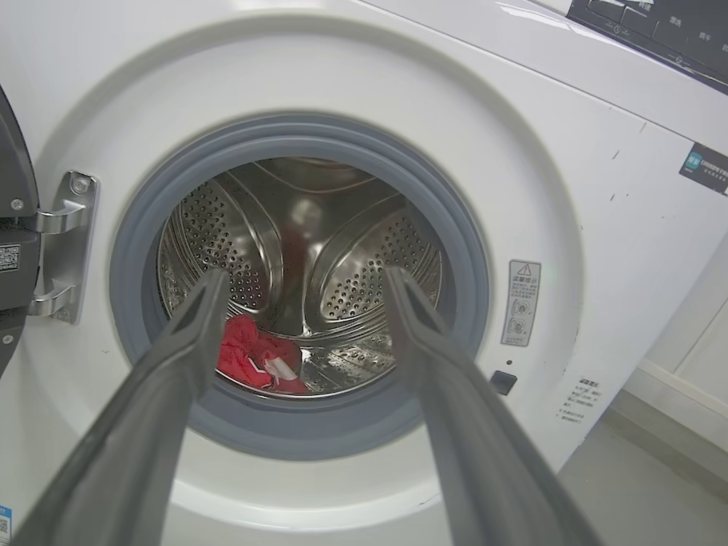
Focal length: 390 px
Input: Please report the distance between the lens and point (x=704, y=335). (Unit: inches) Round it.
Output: 61 in.
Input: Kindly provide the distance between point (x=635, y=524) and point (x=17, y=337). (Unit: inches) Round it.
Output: 54 in.
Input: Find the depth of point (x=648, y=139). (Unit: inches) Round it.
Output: 12 in.
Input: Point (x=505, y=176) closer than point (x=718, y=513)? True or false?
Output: True.
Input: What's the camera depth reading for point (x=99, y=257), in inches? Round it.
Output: 12 in.
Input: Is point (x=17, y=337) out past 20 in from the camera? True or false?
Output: False.
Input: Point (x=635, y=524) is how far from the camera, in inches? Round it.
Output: 42 in.
